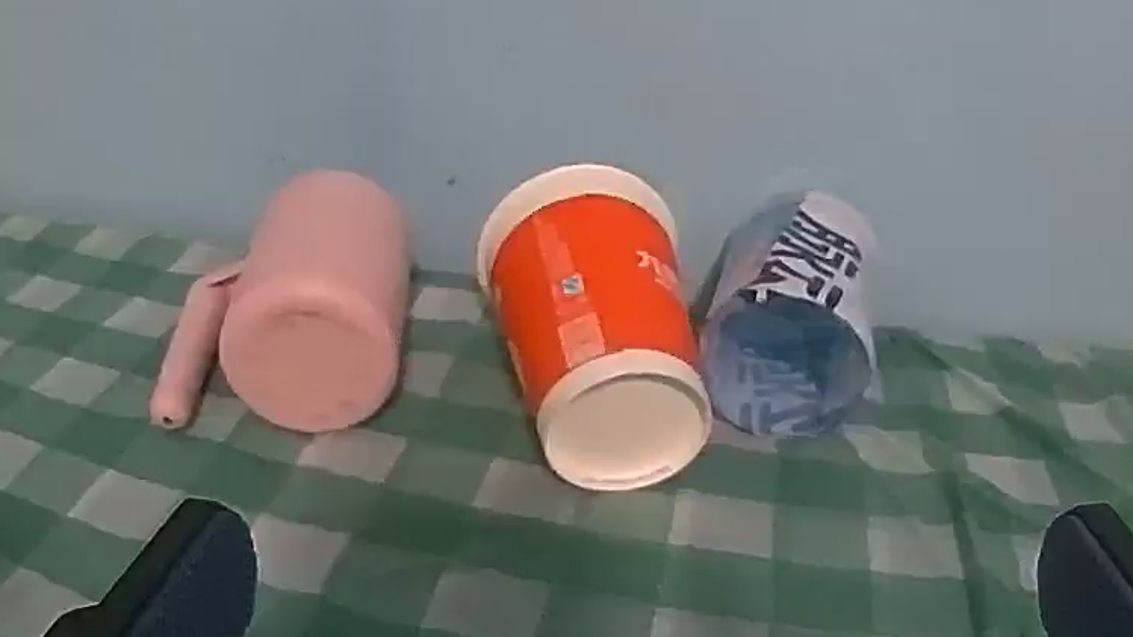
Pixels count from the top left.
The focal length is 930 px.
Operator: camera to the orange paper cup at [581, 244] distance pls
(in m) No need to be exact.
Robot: 0.35
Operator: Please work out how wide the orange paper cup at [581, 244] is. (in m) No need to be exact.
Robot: 0.07
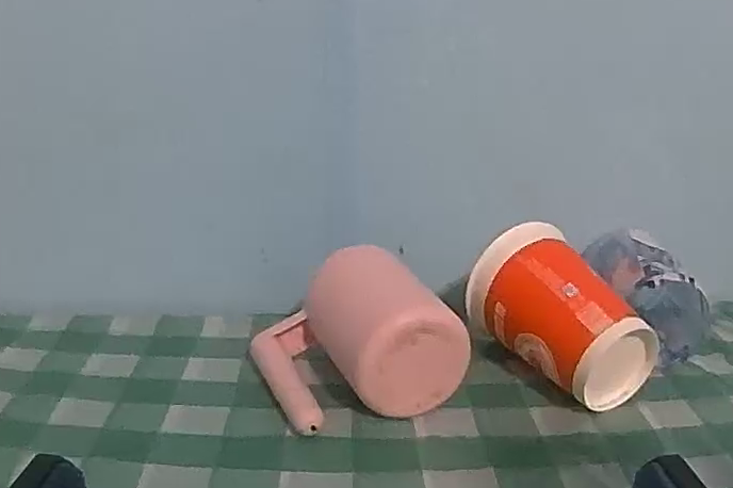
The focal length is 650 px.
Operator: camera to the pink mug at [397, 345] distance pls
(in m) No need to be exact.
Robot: 0.35
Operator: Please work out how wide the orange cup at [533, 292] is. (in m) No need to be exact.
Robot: 0.07
